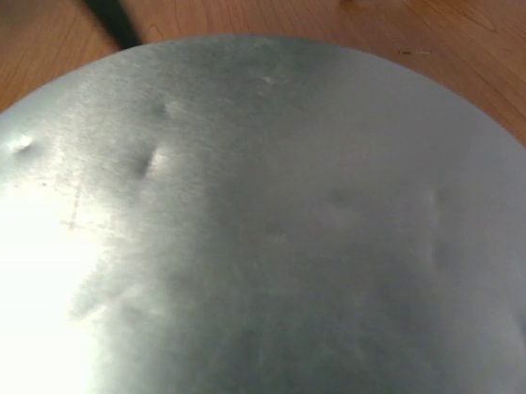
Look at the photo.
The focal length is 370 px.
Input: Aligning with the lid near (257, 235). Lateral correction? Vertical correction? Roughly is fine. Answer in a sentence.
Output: In the plane normal to the approach direction, the tool must move to align with the lid near (257, 235) by 1mm right and 49mm up.
